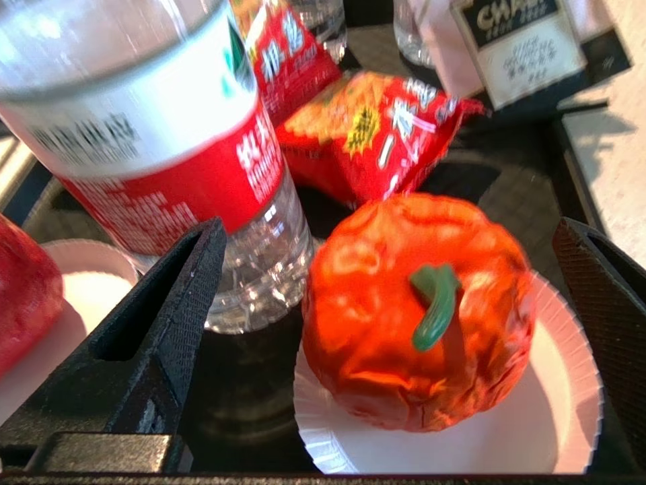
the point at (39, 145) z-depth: 0.119 meters
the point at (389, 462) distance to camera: 0.156 meters
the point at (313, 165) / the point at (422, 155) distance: 0.054 meters
